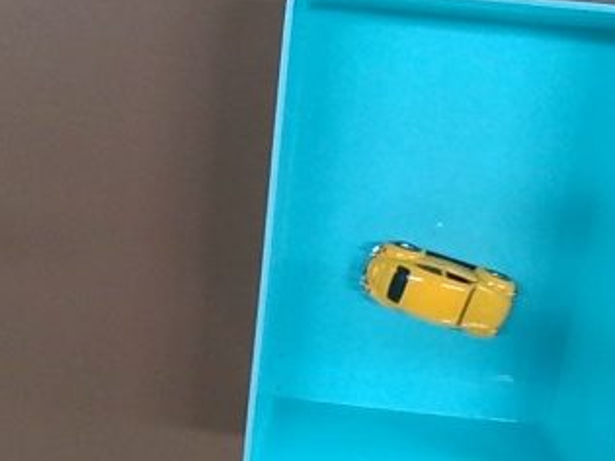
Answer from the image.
### I'd like to know the width of the yellow beetle car.
45 mm

### How far away does the yellow beetle car sit from the point where this was shot?
513 mm

### how long is the yellow beetle car actually, not in the image
101 mm

